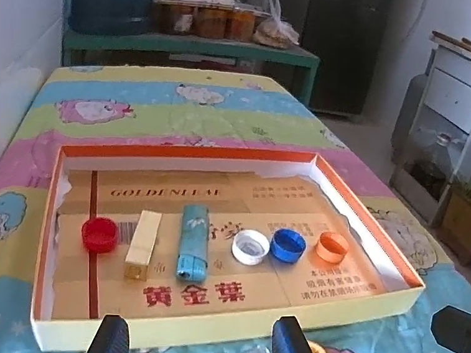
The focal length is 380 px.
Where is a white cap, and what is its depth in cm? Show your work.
Pixel: (251, 247)
Endpoints: (231, 247), (269, 247)
Apparent size = 269 - 231 = 38 px
Actual size: about 3.3 cm
Distance from the camera = focal length * actual size / apparent size = 380 * 3.3 / 38 = 33.0 cm
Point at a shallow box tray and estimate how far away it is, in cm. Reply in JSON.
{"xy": [60, 296], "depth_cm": 26.4}
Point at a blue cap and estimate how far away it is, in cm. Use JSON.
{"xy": [289, 244], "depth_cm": 34.1}
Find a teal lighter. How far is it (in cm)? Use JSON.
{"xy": [193, 242], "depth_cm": 31.3}
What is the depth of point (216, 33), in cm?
111.8
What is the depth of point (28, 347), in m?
0.23
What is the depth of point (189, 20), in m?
1.07
